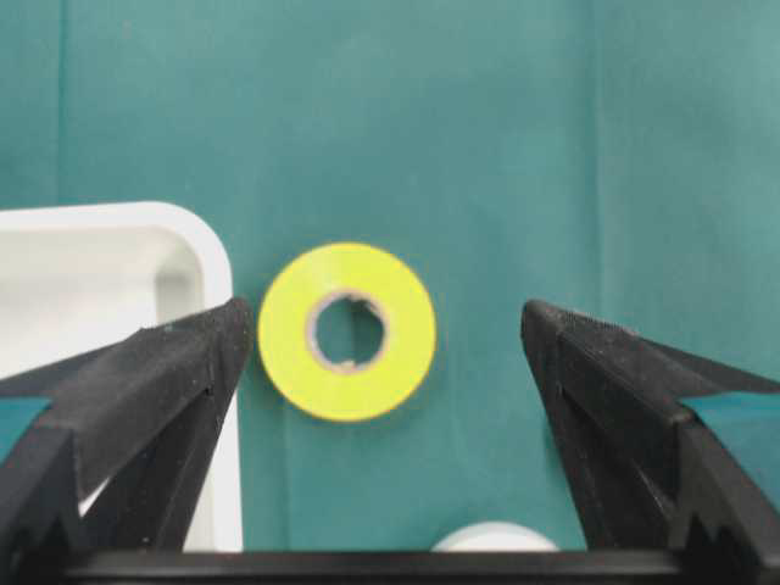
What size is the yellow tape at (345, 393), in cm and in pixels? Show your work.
True size ~ 7.5 cm
Opposite edges: (346, 243), (346, 421)
Size in the image = 421 - 243 = 178 px
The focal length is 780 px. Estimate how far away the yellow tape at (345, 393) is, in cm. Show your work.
Distance from the camera = focal length * true size / size in the image = 780 * 7.5 / 178 = 32.9 cm
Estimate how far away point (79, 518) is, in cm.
9.0
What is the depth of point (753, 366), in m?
0.341
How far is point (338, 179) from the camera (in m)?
0.351
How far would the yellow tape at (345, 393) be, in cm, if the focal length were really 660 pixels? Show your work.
Distance from the camera = focal length * true size / size in the image = 660 * 7.5 / 178 = 27.8 cm
